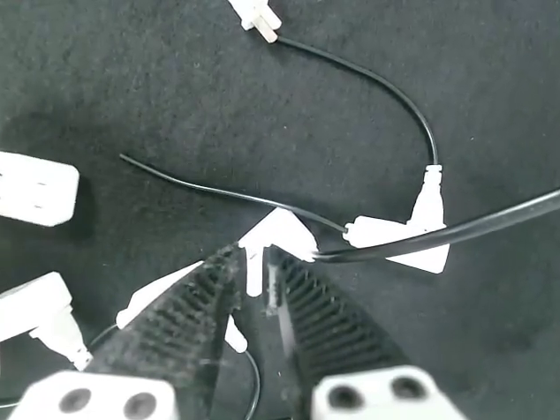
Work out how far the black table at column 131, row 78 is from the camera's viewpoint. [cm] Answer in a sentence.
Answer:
In camera coordinates, the black table at column 131, row 78 has a depth of 21.5 centimetres.
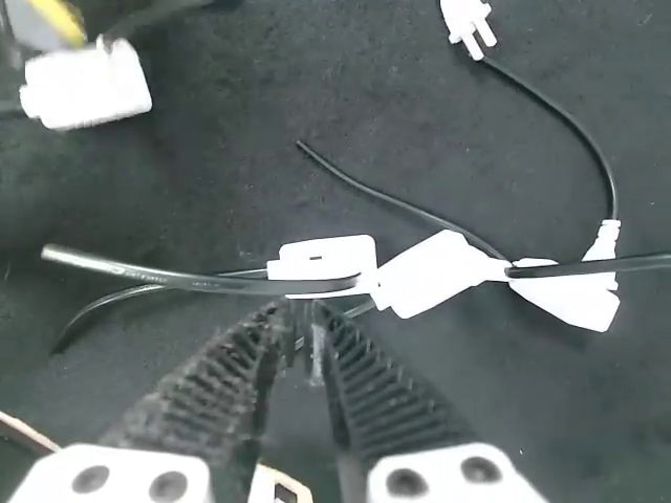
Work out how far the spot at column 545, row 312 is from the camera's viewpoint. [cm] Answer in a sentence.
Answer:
In camera coordinates, the spot at column 545, row 312 has a depth of 27.4 centimetres.
